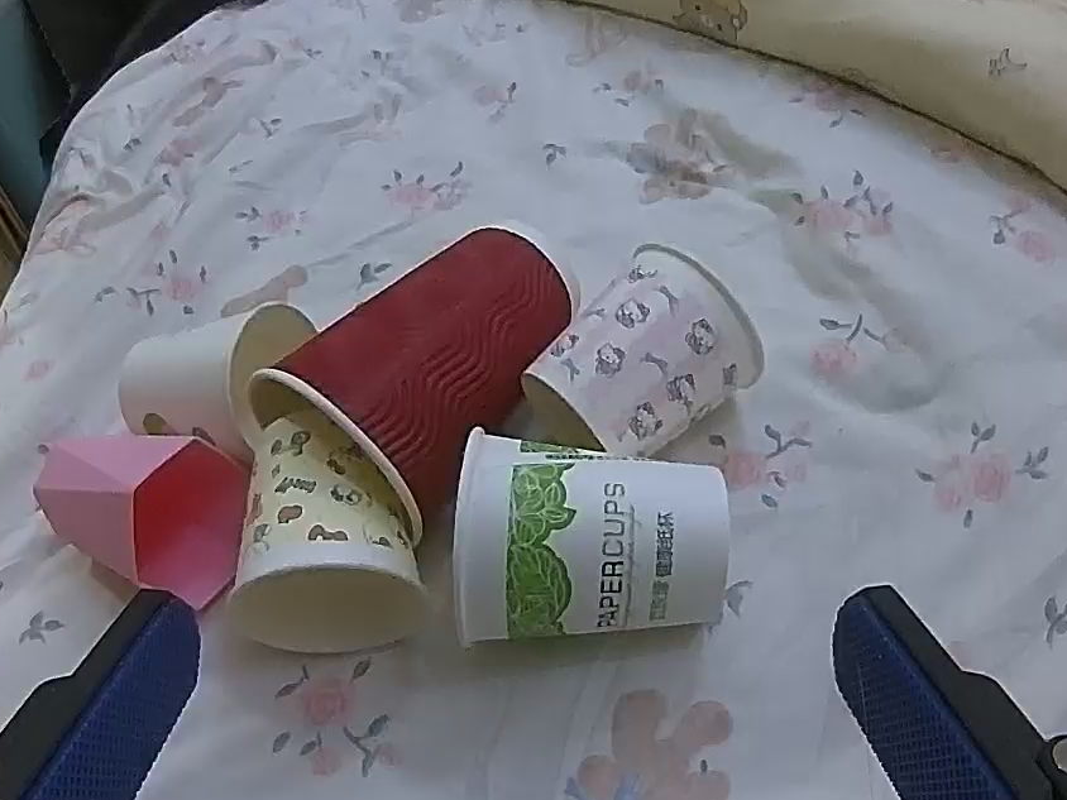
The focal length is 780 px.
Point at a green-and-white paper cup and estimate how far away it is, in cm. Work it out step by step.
Location: (597, 539)
Opposite edges: (451, 539), (728, 539)
Apparent size = 728 - 451 = 277 px
Actual size: about 8.3 cm
Distance = focal length * actual size / apparent size = 780 * 8.3 / 277 = 23.4 cm
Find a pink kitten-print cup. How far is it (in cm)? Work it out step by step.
Location: (660, 355)
Opposite edges: (575, 313), (690, 427)
Apparent size = sqrt((690 - 575)^2 + (427 - 313)^2) = 162 px
Actual size: about 5.9 cm
Distance = focal length * actual size / apparent size = 780 * 5.9 / 162 = 28.4 cm
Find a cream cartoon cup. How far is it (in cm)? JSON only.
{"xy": [325, 545], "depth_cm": 23.4}
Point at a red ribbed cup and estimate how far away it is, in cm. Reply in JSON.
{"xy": [420, 355], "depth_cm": 28.2}
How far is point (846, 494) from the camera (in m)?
0.274
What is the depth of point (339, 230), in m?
0.442
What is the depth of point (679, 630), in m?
0.253
